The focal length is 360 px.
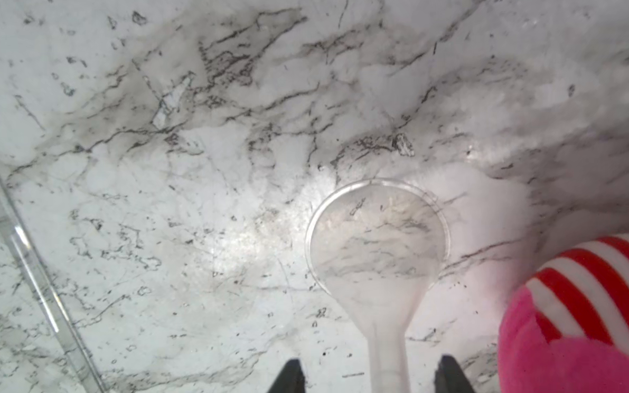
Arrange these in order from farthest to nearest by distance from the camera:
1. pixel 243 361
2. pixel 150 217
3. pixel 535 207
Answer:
1. pixel 243 361
2. pixel 150 217
3. pixel 535 207

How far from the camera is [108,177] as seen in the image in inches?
6.04

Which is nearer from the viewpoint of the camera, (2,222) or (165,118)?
(165,118)

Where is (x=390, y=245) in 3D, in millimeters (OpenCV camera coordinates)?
(33, 20, 152)

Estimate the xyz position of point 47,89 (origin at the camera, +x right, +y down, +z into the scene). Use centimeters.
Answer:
(-9.4, -3.7, 14.1)

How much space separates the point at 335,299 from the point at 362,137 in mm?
75

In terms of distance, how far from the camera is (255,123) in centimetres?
13.6

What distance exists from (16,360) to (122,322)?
0.064m

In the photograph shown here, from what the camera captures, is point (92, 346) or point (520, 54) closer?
point (520, 54)

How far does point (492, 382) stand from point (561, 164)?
117 mm

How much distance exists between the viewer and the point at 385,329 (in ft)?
0.561

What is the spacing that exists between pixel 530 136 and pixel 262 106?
102mm

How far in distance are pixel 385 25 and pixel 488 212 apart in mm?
81

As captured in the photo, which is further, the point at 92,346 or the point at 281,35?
the point at 92,346

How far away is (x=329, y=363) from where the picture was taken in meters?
0.186

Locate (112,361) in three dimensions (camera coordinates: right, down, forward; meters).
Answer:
(-0.100, 0.078, 0.199)

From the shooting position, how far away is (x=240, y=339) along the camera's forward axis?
18.4 cm

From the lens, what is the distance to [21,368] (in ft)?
0.681

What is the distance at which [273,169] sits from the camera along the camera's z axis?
0.471 feet

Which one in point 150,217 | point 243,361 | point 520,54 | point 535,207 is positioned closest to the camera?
point 520,54

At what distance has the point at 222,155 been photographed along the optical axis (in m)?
0.143

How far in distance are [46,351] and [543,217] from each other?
0.244 metres

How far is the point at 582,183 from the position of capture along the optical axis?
0.425 ft
